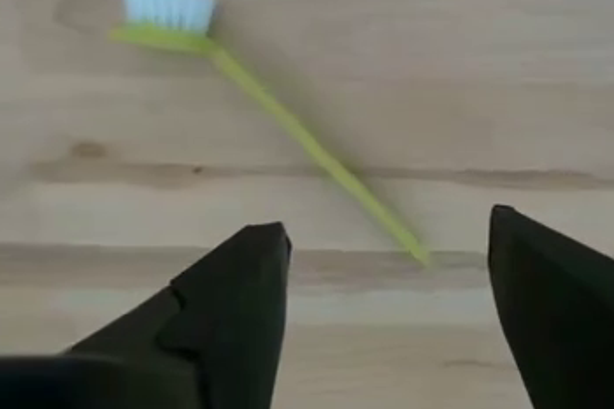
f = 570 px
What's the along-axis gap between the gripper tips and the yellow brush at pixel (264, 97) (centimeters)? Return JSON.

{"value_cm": 18.5}

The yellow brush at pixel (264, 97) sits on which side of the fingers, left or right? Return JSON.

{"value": "left"}

